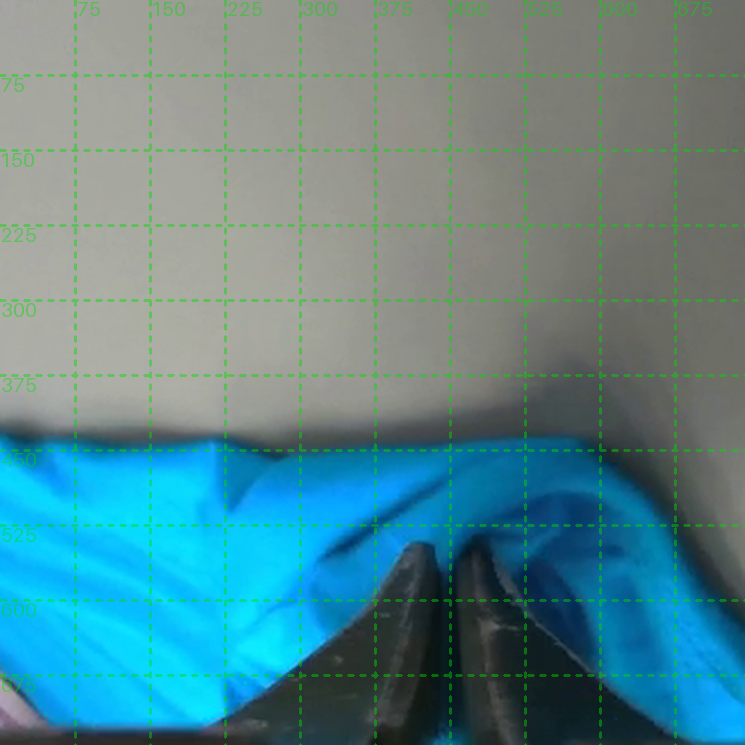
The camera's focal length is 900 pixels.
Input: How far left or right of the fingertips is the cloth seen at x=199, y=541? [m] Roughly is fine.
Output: left: 0.07 metres
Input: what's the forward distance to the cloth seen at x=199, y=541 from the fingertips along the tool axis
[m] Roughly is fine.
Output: 0.06 metres
